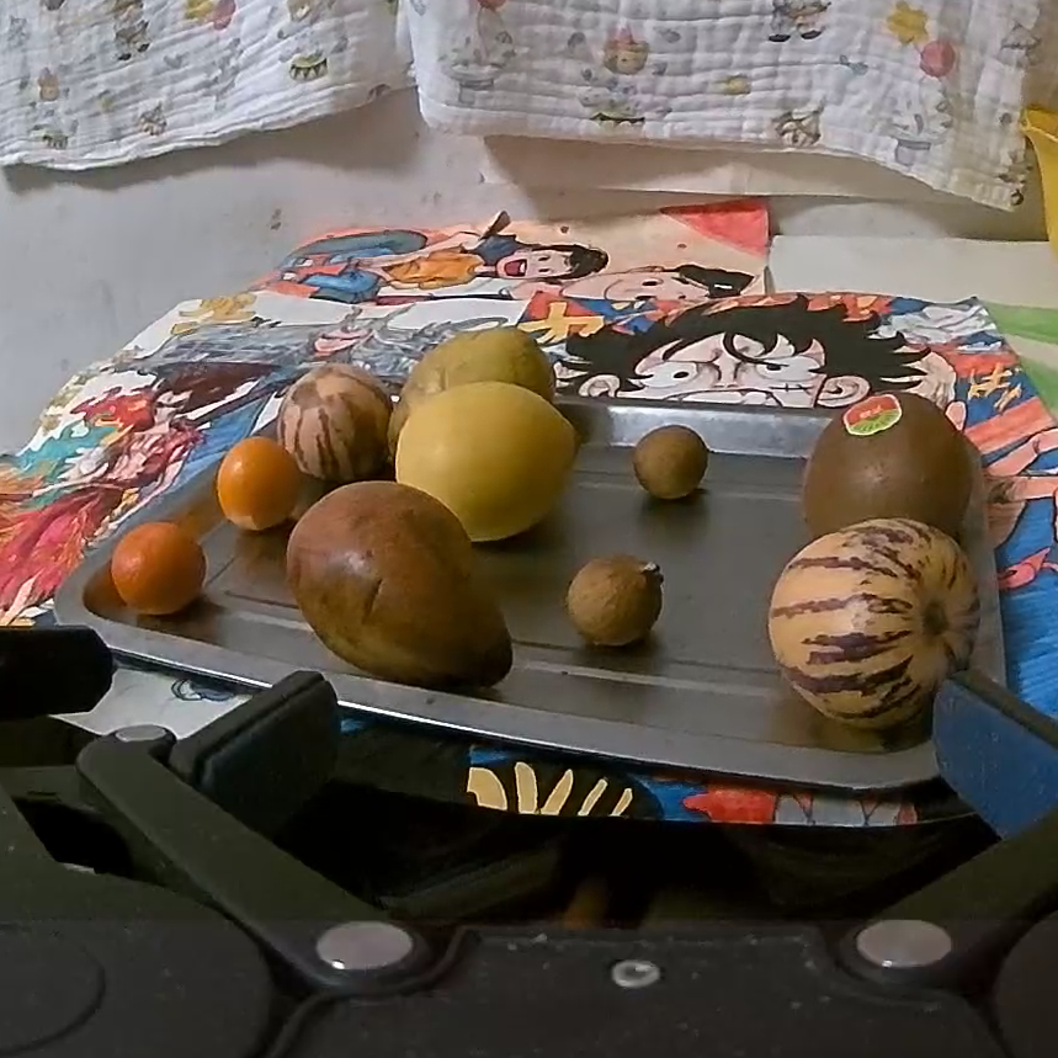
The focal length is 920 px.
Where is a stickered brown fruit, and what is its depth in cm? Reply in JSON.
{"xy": [888, 463], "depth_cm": 26.7}
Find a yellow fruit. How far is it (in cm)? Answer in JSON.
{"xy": [485, 461], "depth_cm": 30.2}
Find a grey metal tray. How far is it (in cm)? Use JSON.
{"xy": [726, 670], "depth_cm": 25.5}
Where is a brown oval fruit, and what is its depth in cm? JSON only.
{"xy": [395, 584], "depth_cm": 23.1}
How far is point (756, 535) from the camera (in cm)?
31.9
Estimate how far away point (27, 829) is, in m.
0.06
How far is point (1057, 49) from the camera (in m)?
0.53
